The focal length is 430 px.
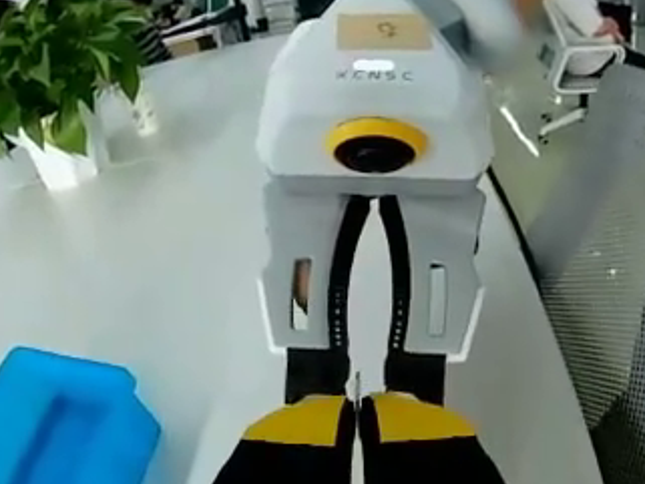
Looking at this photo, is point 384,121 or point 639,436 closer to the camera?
point 384,121

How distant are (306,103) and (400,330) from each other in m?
0.09

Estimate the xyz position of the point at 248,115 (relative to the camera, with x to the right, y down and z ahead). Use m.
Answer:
(-0.135, -0.223, 0.725)

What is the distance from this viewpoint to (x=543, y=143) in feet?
6.53

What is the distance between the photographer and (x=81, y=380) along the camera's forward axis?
23.0 cm

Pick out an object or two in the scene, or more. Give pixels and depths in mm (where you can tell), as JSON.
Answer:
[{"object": "container", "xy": [35, 474], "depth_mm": 206}, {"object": "potted plant", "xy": [47, 73], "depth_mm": 413}, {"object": "tweezers", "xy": [356, 390]}]

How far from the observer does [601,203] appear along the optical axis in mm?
239

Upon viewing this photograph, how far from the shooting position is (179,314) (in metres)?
0.33

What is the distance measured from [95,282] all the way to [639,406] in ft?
1.49

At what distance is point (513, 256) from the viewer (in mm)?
307

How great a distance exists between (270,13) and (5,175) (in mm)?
5457

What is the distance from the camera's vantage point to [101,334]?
31.9 cm

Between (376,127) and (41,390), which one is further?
(41,390)

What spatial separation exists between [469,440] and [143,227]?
44.4cm

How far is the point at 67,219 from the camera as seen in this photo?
1.698 feet

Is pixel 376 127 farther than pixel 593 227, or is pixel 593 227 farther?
pixel 593 227

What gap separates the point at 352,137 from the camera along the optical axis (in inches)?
4.20

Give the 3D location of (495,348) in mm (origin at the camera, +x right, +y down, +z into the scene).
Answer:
(106, 68, 244)
